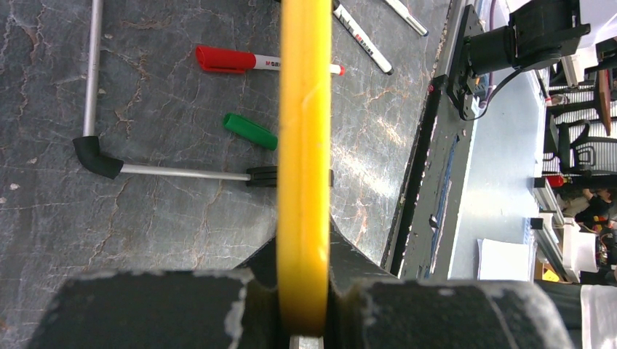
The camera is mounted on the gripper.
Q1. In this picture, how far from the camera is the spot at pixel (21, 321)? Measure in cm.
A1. 14.3 centimetres

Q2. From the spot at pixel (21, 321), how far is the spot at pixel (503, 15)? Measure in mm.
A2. 882 millimetres

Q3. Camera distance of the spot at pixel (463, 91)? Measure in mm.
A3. 492 millimetres

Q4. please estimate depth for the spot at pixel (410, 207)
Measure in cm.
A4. 39.0 centimetres

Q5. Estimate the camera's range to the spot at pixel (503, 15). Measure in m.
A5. 0.689 metres

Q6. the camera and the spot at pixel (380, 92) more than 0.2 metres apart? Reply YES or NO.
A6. YES

